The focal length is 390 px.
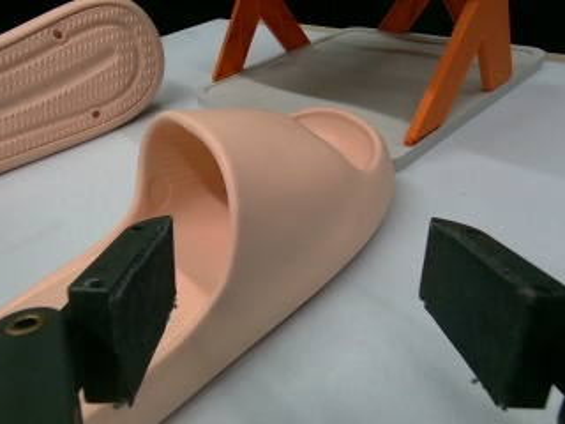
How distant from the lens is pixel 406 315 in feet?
0.58

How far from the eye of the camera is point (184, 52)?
0.56 metres

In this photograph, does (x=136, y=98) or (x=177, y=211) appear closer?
(x=177, y=211)

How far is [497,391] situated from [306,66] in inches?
15.52

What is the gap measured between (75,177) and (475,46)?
0.32m

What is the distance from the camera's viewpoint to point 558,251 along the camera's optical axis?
197mm

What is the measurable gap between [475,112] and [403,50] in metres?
0.15

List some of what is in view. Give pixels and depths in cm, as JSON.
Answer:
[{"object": "grey base plate", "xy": [345, 75], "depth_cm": 38.9}]

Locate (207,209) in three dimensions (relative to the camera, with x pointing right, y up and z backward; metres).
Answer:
(-0.044, 0.002, -0.223)

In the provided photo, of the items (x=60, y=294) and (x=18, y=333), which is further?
(x=60, y=294)

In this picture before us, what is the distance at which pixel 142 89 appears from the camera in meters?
0.36

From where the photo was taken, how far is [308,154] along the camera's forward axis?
18.0 cm

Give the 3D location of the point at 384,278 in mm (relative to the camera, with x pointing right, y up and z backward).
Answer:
(50, -33, -194)

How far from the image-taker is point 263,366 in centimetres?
16.3

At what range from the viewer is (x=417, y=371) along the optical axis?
15.6 cm

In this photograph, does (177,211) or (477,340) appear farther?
(177,211)

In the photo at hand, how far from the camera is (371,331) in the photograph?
172 millimetres

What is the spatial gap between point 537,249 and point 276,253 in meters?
0.14
